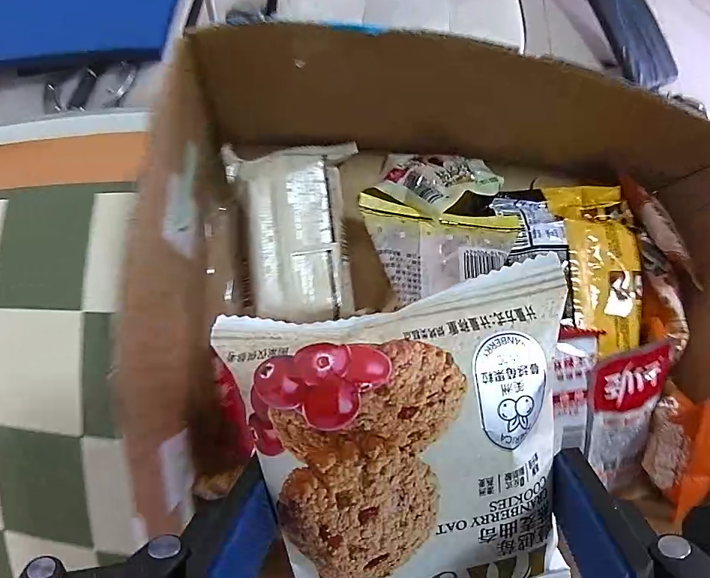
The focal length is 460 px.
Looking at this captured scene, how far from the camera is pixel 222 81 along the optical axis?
196mm

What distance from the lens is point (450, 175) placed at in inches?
9.36

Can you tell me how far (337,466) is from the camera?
94mm

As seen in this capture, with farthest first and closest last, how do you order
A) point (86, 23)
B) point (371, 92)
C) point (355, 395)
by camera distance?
point (86, 23) > point (371, 92) > point (355, 395)

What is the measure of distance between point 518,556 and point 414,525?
3.0cm

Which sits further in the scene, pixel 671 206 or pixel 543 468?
pixel 671 206

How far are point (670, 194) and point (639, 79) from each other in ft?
3.902

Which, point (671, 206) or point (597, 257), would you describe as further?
point (671, 206)

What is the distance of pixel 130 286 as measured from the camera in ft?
0.488

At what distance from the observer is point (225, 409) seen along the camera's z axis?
0.687ft

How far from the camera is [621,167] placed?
0.867ft

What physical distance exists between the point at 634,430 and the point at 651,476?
0.036m

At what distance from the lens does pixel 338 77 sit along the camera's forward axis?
199mm

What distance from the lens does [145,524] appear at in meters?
0.137

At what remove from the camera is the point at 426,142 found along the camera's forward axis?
25.8 centimetres

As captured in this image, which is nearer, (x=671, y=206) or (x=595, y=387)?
(x=595, y=387)

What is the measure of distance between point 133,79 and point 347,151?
0.507 metres

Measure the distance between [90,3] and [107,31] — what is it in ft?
0.219

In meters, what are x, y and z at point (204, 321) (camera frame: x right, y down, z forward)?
(-0.082, 0.016, 0.241)

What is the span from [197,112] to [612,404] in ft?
0.878

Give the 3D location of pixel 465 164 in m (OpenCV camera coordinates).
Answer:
(0.060, -0.071, 0.248)

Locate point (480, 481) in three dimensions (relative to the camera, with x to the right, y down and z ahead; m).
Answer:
(0.027, 0.043, 0.093)

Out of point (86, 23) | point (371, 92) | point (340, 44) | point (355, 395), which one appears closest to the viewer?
point (355, 395)
